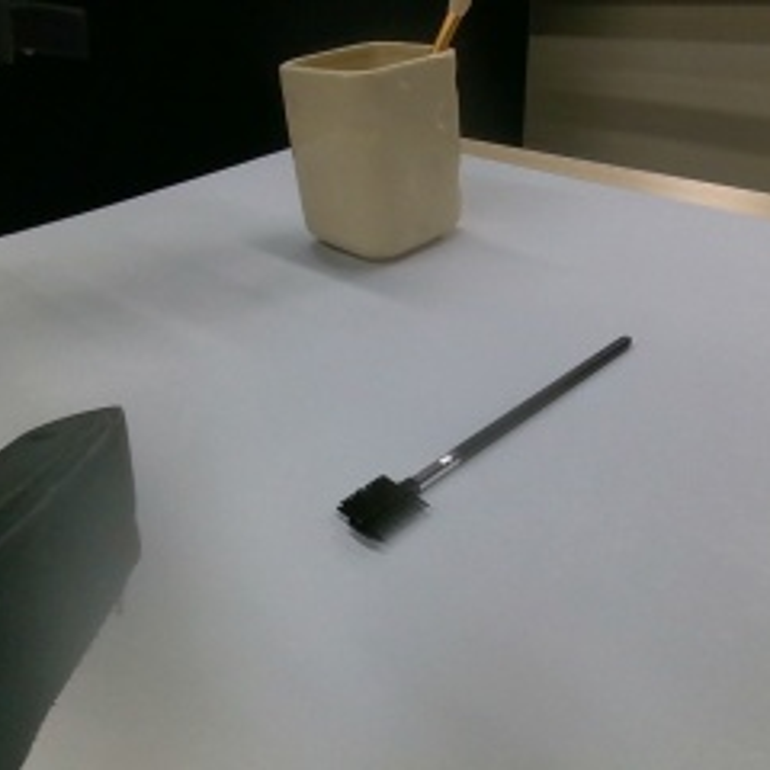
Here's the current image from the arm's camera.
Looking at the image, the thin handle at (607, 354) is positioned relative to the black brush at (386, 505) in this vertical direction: up.
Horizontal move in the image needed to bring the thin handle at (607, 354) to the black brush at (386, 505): left.
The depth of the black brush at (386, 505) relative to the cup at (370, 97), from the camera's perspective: closer.
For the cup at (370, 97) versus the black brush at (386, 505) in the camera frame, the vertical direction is up.
